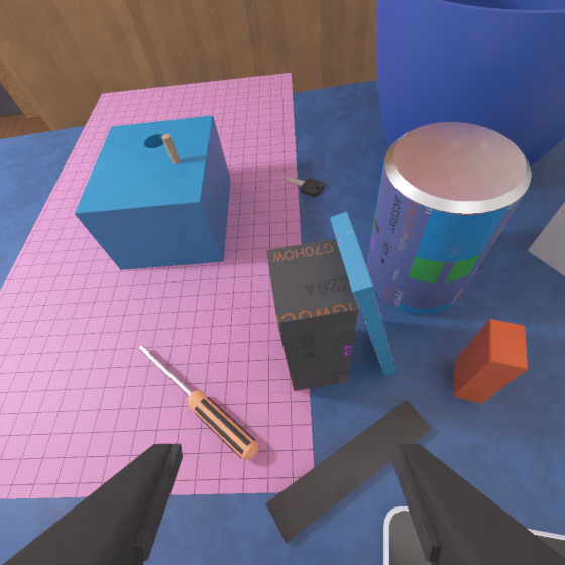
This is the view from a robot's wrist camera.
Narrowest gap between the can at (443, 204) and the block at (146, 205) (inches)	4.8
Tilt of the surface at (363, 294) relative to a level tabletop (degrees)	89
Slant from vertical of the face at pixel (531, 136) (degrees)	12
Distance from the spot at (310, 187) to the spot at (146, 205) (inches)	6.2
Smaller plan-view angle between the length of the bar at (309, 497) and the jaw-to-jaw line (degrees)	32
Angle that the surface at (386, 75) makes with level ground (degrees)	81
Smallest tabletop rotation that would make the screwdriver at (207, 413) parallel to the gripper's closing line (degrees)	40
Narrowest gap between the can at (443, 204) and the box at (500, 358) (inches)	1.4
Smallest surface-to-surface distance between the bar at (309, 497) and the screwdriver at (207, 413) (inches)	0.9
